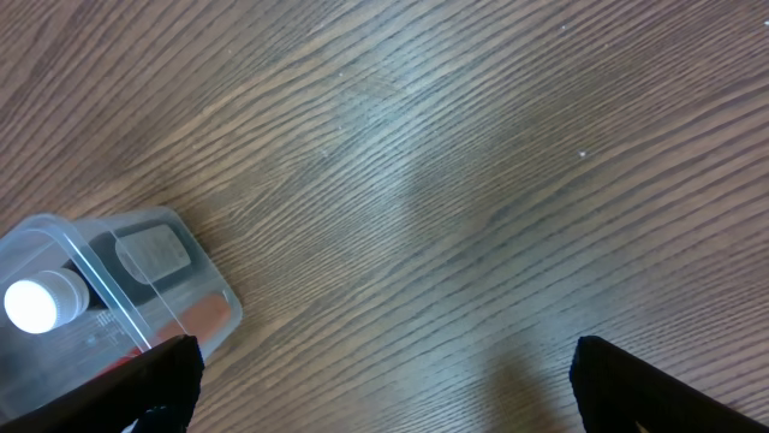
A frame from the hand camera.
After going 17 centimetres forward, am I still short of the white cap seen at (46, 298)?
Nope
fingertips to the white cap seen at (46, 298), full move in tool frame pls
You'd move 172 millimetres left, 50 millimetres down and 89 millimetres forward.
